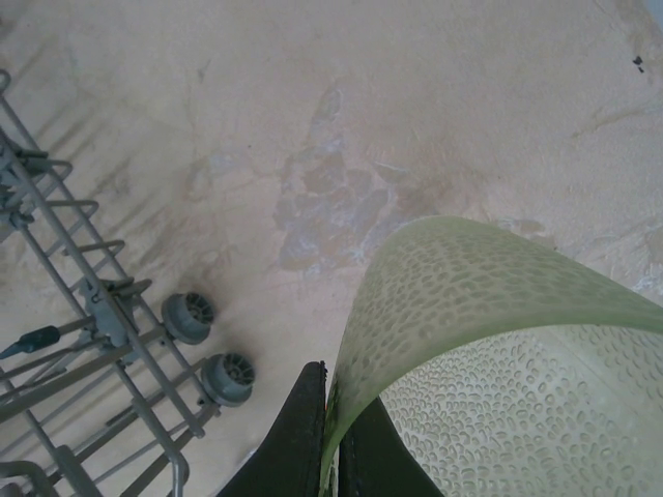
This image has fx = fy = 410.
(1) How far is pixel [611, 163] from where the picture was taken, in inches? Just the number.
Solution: 8
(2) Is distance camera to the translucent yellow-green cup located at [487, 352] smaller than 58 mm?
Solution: no
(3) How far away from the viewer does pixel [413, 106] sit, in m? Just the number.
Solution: 0.23
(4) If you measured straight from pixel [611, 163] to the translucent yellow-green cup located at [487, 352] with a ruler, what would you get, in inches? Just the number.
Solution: 6
